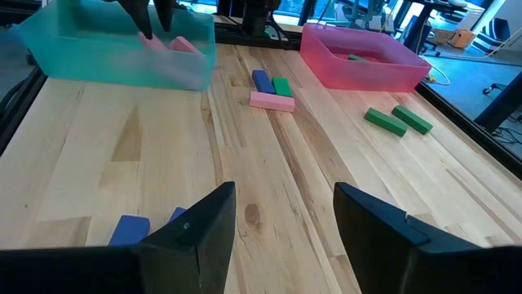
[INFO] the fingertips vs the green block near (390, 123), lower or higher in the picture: Lower
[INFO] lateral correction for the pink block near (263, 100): Left 16 millimeters
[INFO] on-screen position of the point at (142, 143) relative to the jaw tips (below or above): Above
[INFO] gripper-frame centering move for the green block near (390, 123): Right 205 millimeters, then down 69 millimeters
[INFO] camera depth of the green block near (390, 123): 464 millimeters
